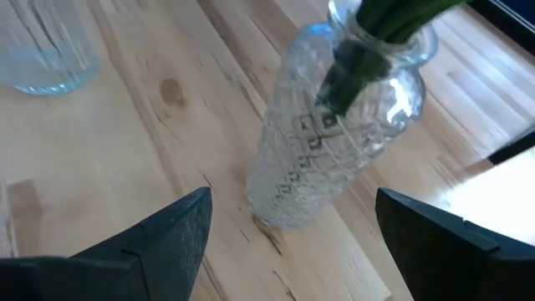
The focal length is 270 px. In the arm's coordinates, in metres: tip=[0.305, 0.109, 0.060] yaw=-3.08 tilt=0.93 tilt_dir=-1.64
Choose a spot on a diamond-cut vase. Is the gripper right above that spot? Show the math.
Diamond-cut vase: at (335, 125)
Where the gripper would land: (265, 242)
Offset right in the picture ≈ 0.008 m
Offset up in the picture ≈ 0.016 m
Picture right, in the arm's axes = (cos(yaw), sin(yaw)) = (cos(-3.08), sin(-3.08)) = (-0.998, -0.062)
Picture up, in the arm's axes = (-sin(yaw), cos(yaw)) = (0.062, -0.998)
Move = offset right · picture right + offset up · picture up = 0.008 · (-0.998, -0.062) + 0.016 · (0.062, -0.998) = (-0.007, -0.016) m
Target = tip + move = (0.305, 0.109) + (-0.007, -0.016) = (0.298, 0.093) m
Length of the move = √((-0.007)² + (-0.016)²) = 0.017 m
Lined up (within 0.02 m)? 0.017 < 0.02, so yes
